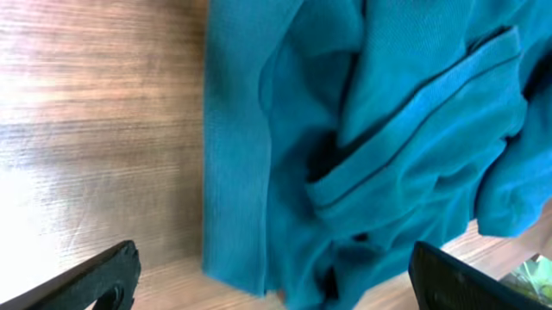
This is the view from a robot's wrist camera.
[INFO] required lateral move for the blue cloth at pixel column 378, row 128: right
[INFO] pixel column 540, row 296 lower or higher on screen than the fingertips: lower
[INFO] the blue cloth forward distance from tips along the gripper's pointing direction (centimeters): 7
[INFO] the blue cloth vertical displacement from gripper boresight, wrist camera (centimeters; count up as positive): 2
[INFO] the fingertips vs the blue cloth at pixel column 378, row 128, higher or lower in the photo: lower
